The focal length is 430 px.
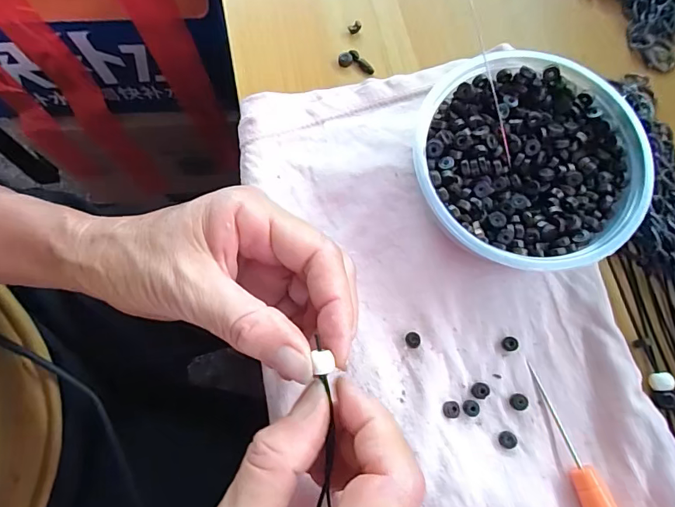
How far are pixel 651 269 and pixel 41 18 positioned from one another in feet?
1.672

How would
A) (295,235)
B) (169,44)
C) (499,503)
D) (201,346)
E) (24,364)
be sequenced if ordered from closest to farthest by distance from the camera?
1. (295,235)
2. (499,503)
3. (24,364)
4. (201,346)
5. (169,44)

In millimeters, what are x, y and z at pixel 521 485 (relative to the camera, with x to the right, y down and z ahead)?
(87, 110, 204)

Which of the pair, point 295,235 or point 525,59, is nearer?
point 295,235

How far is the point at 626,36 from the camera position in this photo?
277mm

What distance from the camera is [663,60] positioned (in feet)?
0.895

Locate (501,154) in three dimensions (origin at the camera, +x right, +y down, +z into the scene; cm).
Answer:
(8.1, -4.9, 21.3)

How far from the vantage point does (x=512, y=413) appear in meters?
0.215

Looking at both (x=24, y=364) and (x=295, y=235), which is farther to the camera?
(x=24, y=364)

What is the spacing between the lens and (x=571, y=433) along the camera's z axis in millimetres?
215

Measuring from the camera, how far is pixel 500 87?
0.732 feet

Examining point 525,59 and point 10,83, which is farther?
point 10,83

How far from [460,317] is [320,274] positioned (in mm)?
96

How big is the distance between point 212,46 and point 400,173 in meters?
0.297

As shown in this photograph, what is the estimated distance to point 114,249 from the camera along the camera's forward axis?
0.182m

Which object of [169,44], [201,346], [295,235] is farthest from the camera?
[169,44]

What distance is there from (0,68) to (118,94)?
0.108 meters

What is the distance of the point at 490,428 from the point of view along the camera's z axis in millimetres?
214

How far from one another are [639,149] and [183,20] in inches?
15.22

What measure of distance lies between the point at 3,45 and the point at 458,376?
50.0cm

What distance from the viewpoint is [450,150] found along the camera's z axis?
205mm

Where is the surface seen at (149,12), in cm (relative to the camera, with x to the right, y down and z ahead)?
(-17.0, -21.8, 38.9)

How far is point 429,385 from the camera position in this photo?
8.44 inches
